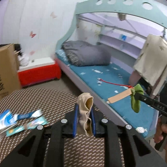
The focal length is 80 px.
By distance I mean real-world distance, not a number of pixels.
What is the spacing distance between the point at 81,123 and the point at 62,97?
23.3cm

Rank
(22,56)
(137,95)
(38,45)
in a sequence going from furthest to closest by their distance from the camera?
1. (38,45)
2. (22,56)
3. (137,95)

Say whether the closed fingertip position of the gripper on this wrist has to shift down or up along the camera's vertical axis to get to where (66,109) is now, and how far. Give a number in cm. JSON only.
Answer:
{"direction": "down", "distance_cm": 5.2}

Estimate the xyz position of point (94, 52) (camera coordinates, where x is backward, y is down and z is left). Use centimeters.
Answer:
(-129.1, -54.5, -19.3)

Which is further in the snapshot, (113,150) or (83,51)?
(83,51)

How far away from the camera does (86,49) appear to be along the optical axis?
1244 millimetres

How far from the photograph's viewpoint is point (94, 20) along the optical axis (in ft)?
4.712

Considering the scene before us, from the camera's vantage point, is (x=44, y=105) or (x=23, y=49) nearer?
(x=44, y=105)

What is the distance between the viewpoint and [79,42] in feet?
4.993

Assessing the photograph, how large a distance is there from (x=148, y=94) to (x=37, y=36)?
7.119ft

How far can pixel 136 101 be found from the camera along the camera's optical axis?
7.46 inches

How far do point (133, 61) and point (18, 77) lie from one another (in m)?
2.129

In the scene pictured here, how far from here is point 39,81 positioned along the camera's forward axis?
1.255 metres

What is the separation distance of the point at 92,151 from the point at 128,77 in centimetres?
148.7

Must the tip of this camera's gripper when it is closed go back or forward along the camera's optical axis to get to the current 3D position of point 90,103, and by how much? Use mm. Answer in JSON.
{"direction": "back", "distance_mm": 28}

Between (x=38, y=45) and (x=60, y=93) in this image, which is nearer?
(x=60, y=93)

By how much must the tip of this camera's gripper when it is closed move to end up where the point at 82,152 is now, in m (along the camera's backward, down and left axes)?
(-0.024, 0.149, 0.002)

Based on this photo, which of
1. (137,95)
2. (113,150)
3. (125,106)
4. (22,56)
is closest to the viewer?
(113,150)

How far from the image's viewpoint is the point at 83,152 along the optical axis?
0.155m

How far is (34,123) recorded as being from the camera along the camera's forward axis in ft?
0.587

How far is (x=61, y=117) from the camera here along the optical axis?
0.771 ft

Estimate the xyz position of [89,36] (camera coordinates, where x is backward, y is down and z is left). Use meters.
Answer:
(-1.705, -1.163, -0.141)

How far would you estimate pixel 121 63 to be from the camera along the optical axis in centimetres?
167.3

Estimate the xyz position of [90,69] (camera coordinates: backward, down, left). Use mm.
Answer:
(-1241, -228, -109)

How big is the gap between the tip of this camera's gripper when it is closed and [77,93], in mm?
1222

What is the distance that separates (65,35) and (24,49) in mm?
863

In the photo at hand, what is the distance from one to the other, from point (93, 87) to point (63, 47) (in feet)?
3.408
